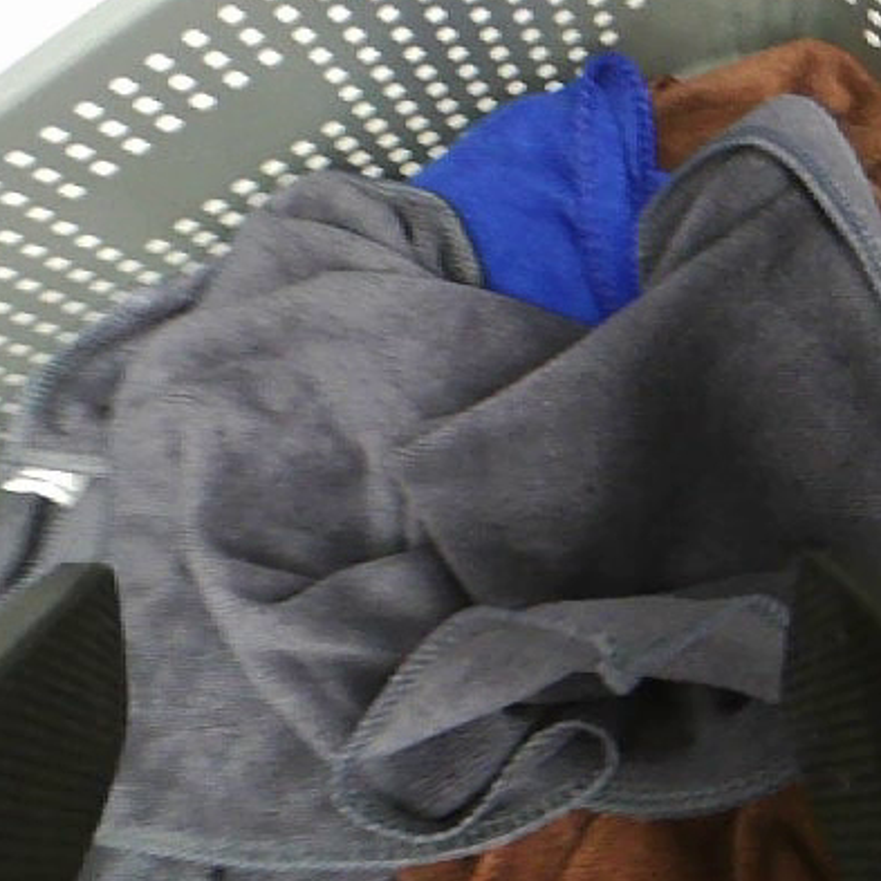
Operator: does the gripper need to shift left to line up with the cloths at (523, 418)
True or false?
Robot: false
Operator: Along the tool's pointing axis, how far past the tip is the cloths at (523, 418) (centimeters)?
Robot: 12.1 centimeters
